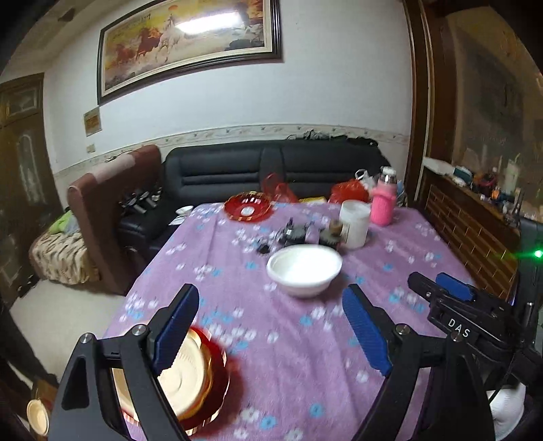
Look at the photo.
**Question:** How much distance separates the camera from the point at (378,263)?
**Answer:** 18.7 inches

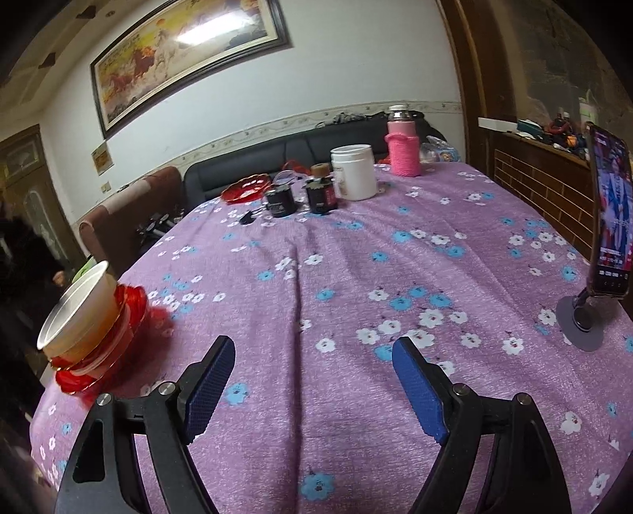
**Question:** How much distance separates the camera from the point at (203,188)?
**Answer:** 60.4 inches

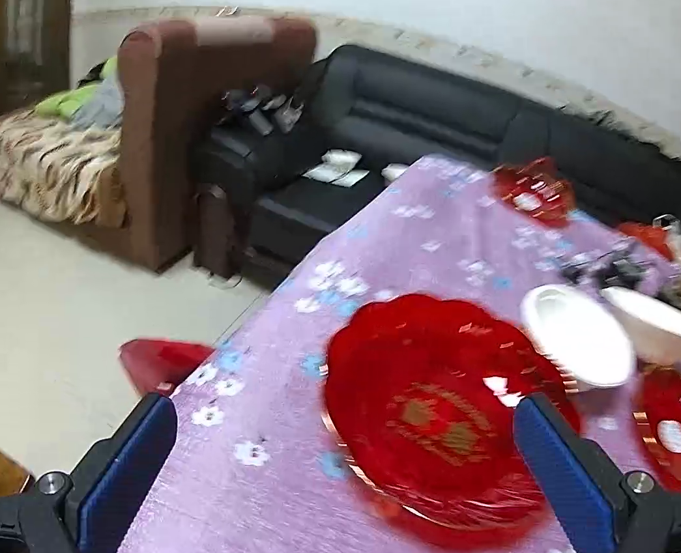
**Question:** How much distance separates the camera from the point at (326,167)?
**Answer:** 58.3 inches

